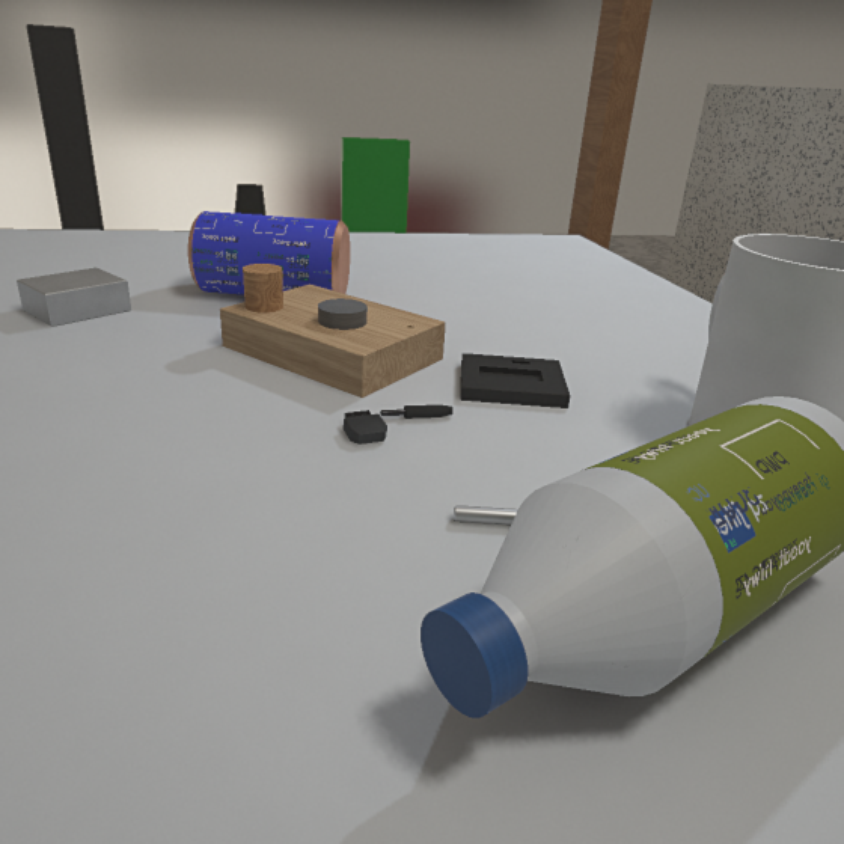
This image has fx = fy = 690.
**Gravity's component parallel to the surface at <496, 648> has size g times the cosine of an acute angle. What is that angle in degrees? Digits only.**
48

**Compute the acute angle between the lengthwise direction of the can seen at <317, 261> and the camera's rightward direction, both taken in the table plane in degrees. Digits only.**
4

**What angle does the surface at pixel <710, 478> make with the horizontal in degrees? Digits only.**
16

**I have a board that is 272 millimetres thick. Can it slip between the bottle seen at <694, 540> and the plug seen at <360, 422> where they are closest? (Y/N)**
N.

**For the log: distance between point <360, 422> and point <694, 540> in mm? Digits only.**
207

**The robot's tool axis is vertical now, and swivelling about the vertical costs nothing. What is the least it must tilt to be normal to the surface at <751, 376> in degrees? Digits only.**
89

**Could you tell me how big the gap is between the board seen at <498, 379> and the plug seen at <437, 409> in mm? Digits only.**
21

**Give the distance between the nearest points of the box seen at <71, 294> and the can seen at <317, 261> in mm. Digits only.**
52

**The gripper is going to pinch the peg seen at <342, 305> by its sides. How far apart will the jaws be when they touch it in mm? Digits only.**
32

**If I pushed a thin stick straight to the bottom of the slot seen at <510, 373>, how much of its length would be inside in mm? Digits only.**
4

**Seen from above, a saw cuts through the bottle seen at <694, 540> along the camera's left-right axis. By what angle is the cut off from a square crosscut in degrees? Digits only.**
51

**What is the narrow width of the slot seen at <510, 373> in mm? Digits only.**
18

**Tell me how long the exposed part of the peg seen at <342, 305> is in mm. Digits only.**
11

